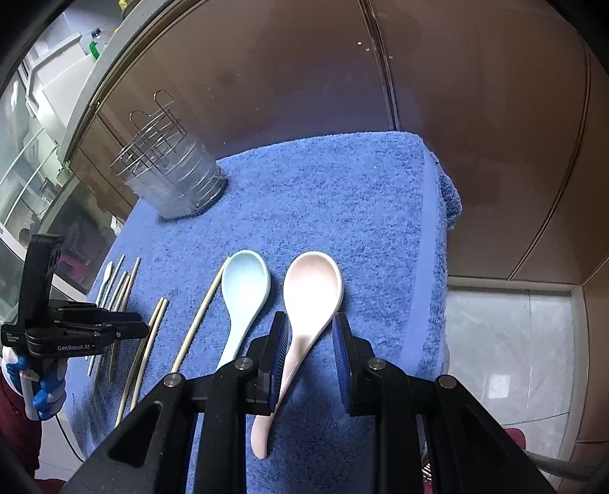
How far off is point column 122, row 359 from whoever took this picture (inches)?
It's about 7.9 inches away.
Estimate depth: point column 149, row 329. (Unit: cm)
Around 20.4 centimeters.
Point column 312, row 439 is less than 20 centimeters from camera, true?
Yes.
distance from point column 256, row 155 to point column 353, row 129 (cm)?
That's roughly 14.6 centimeters.
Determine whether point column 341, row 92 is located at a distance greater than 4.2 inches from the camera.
Yes.
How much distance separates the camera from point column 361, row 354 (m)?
About 0.085 meters from the camera.
